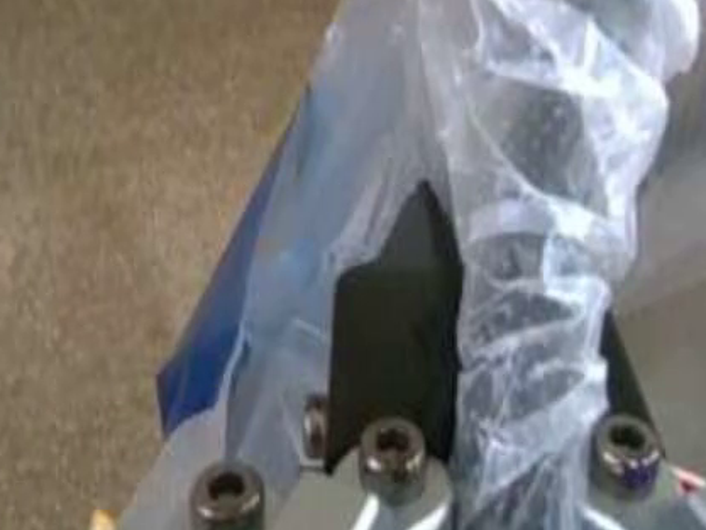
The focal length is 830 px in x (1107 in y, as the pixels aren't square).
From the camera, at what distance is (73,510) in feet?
1.489

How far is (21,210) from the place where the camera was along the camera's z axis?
0.521m

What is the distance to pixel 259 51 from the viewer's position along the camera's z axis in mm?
639

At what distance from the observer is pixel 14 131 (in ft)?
1.787

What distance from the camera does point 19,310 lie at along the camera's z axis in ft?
1.619
